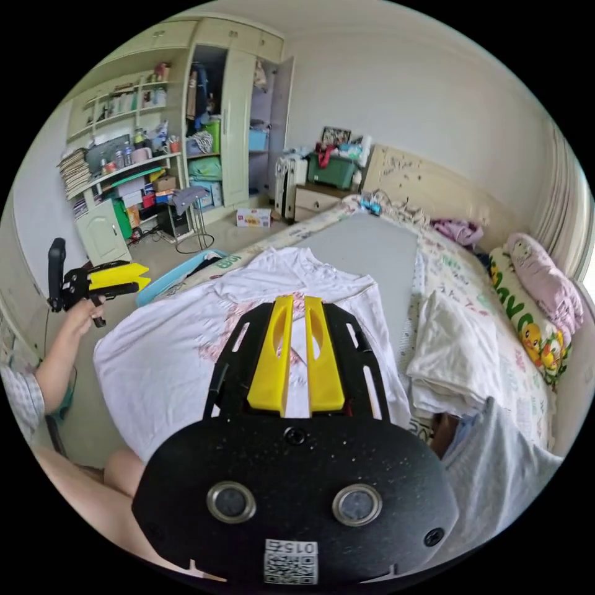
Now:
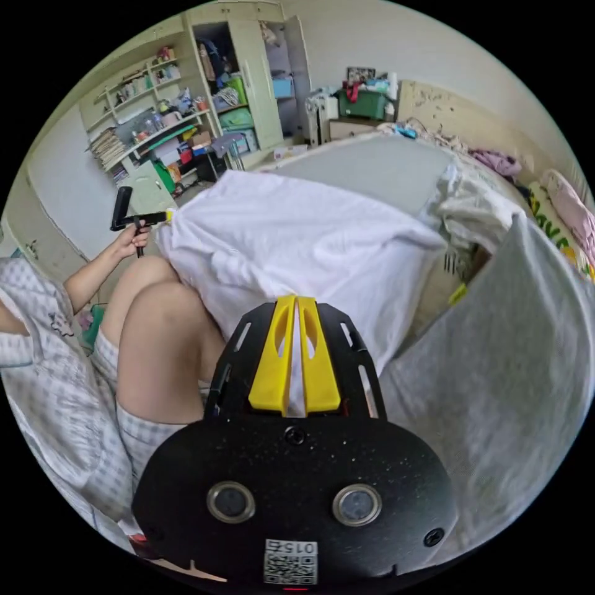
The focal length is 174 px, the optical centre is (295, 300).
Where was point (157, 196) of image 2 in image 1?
[112, 242]
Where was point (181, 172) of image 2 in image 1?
[141, 217]
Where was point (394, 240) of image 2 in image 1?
hidden
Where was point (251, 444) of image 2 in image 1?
on the gripper
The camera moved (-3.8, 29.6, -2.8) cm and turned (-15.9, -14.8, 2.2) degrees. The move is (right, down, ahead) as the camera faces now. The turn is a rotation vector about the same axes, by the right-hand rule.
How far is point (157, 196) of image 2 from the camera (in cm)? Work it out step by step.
Match in image 1: (112, 242)
Lens distortion: too large to triangulate
Depth by eye: about 141.0 cm
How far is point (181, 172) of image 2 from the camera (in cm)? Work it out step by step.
Match in image 1: (141, 217)
Lens distortion: too large to triangulate
Depth by eye: about 168.8 cm
